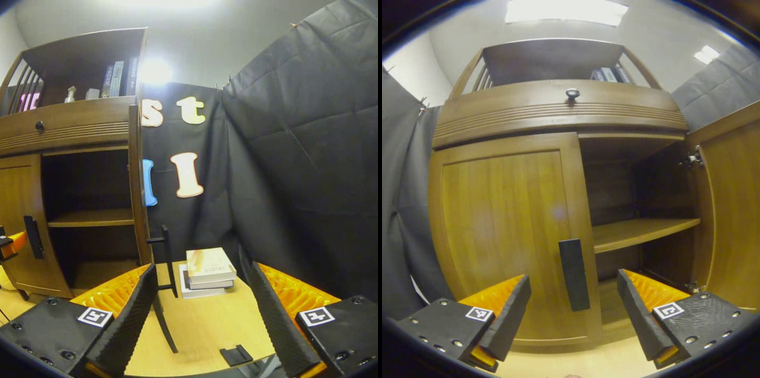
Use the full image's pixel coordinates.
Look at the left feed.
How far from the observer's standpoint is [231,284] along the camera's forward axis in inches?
25.00

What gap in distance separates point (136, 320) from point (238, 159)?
1211mm

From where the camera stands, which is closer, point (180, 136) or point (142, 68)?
point (142, 68)

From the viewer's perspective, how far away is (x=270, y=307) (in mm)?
86

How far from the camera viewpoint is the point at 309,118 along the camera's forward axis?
1.922 feet

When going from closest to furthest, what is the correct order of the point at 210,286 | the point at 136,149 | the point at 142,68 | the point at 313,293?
the point at 313,293
the point at 136,149
the point at 142,68
the point at 210,286

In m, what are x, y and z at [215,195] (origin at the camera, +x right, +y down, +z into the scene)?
(0.185, 0.048, 1.341)

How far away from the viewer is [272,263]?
880mm

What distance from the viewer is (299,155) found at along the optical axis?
0.67 m

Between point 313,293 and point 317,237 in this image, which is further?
point 317,237

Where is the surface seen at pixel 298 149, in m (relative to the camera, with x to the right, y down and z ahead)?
(0.428, -0.173, 0.672)

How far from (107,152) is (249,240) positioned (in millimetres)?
921

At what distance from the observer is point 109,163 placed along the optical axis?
789 mm

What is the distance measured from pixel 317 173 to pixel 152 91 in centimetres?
129.5

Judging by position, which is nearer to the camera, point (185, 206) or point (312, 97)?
point (312, 97)

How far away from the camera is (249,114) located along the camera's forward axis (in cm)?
103.9

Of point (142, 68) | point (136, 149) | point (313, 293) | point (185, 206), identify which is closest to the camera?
point (313, 293)

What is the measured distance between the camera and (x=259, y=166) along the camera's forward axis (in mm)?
1003

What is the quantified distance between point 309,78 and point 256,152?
1.741 ft

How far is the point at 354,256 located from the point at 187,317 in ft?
1.92

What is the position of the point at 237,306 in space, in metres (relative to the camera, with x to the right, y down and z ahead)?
(0.152, 0.453, 0.547)

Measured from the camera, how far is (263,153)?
92.9 centimetres

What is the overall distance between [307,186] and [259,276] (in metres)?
0.66
